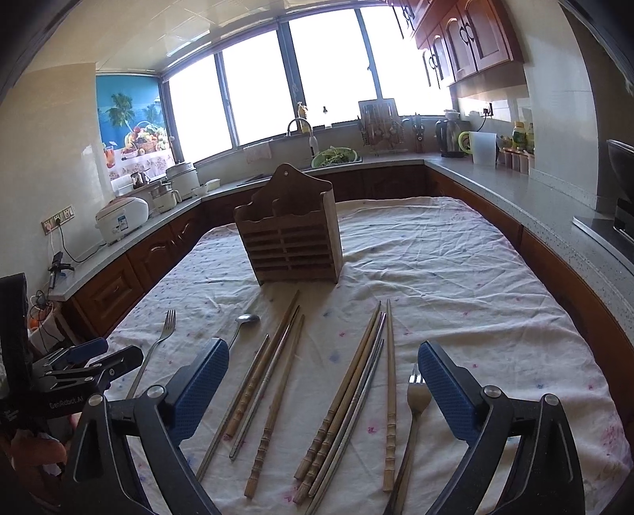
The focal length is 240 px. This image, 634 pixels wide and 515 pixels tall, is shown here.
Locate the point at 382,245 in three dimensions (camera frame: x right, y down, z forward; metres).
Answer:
(0.113, -0.050, 0.449)

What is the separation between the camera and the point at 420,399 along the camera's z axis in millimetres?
174

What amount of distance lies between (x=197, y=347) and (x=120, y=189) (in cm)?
176.3

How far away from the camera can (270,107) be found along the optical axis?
5.724 feet

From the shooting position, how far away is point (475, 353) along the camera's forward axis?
0.21 m

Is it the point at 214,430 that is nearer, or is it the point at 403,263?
the point at 214,430

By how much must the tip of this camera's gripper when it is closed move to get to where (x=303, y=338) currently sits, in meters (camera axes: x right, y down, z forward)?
(-0.023, 0.044, 0.158)

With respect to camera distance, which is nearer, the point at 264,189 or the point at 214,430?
the point at 214,430

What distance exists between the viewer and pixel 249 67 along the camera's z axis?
154.4 centimetres

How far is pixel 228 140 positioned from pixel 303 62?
3.258 ft

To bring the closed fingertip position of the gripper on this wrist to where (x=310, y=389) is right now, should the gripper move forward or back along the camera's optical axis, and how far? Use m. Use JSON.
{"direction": "forward", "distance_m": 0.093}

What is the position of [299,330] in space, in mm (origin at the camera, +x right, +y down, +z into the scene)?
(-28, 73, 296)

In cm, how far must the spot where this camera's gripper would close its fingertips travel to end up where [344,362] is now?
13.2

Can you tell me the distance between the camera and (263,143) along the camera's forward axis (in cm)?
172.0

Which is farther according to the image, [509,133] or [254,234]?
[509,133]

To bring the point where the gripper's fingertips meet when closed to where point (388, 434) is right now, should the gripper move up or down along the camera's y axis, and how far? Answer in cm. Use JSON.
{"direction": "down", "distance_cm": 9.4}

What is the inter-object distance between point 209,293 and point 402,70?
2.13 meters

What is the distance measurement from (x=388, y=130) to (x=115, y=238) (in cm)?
183.0

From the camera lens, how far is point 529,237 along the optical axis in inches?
14.33

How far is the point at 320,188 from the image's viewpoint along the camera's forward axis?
1.205ft

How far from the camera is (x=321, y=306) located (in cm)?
33.4

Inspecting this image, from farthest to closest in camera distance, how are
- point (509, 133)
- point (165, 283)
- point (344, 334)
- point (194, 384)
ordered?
point (509, 133) > point (165, 283) > point (344, 334) > point (194, 384)

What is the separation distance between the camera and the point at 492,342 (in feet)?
0.69

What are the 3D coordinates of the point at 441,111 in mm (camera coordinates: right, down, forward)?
(977, -1310, 1500)

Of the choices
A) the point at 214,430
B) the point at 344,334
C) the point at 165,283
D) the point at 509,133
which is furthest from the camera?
the point at 509,133

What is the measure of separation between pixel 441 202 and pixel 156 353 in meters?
0.71

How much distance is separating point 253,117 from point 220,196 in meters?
0.97
